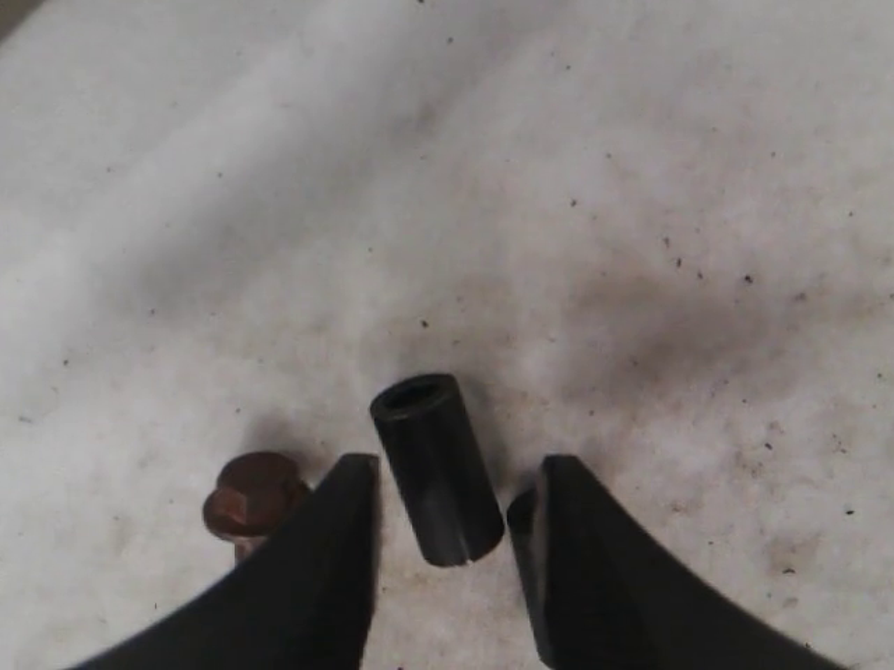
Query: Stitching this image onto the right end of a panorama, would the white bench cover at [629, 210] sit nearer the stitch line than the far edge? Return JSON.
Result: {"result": "no"}
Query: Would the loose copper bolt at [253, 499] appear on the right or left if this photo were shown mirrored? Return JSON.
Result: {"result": "right"}
